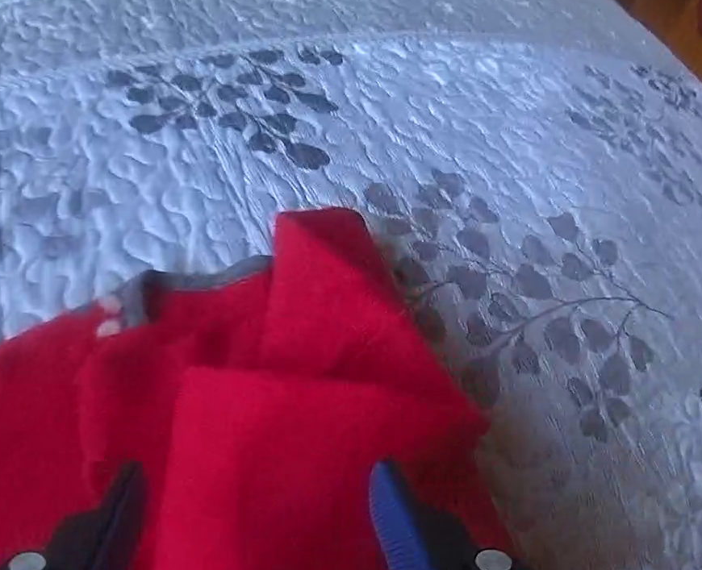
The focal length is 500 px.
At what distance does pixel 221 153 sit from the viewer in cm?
30.8

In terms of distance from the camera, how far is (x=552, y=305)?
11.65 inches

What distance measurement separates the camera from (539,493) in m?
0.228

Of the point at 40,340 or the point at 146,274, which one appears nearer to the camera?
the point at 40,340

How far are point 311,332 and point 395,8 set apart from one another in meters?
0.408

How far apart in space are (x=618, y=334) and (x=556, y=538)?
14.0 centimetres

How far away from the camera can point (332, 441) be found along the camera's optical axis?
0.166 meters

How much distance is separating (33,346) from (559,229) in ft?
1.100

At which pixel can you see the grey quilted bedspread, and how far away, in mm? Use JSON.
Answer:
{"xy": [16, 168], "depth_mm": 264}

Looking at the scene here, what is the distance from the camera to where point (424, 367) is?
0.194 m

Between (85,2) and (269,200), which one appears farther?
(85,2)

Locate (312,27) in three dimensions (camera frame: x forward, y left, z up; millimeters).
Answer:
(411, 25, 236)

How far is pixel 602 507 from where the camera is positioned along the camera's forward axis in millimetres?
229

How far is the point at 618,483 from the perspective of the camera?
238 mm

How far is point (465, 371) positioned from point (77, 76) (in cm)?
34.5

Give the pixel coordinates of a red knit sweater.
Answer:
(259, 435)

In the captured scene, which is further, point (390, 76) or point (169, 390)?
point (390, 76)

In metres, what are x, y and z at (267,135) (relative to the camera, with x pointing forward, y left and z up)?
(0.325, 0.054, 0.103)

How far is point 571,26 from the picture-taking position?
1.782 ft
